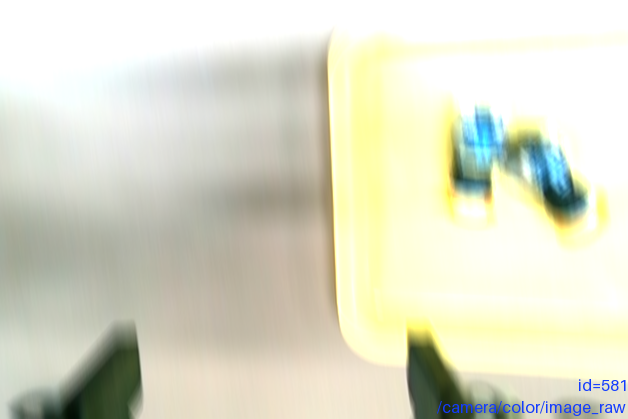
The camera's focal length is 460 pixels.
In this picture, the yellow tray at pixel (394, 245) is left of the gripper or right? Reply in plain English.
Hmm, right.

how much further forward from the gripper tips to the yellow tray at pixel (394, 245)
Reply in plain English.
About 8.1 in, forward only.

